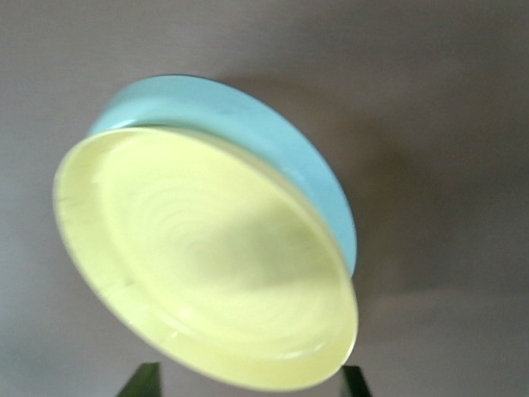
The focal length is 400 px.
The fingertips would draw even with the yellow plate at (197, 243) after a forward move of 9 centimetres.
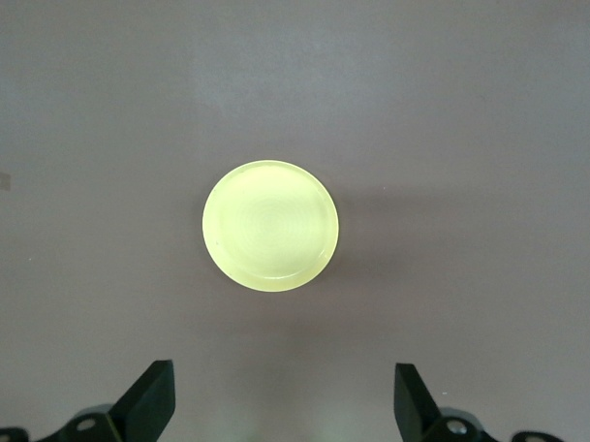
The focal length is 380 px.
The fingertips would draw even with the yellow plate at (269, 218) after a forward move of 37 centimetres.
